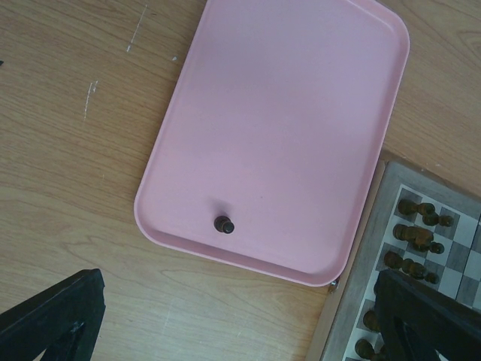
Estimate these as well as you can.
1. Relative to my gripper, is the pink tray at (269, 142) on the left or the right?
right
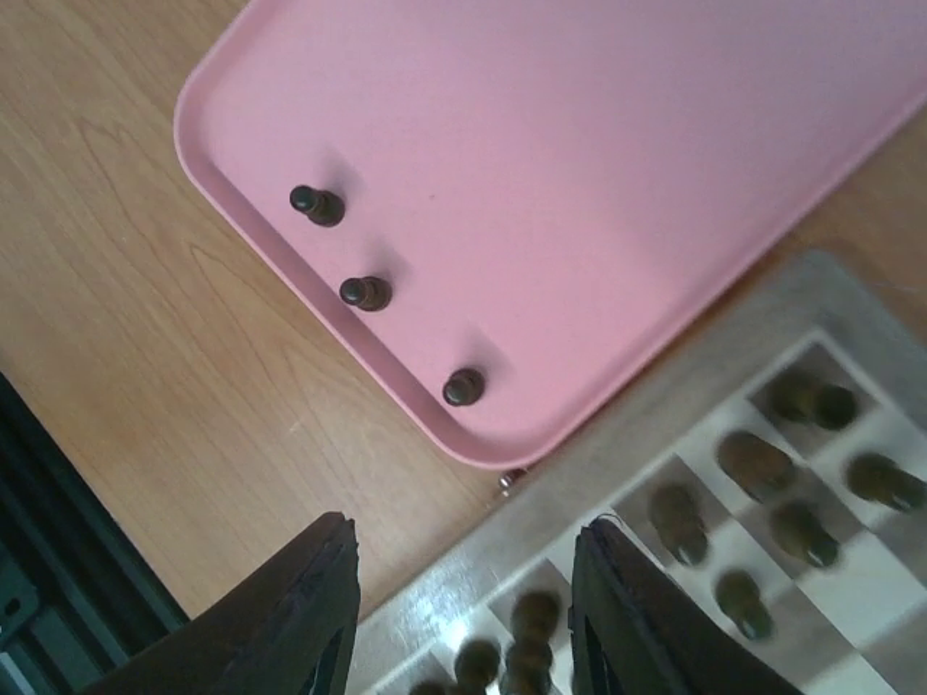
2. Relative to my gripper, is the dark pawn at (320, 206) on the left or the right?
left
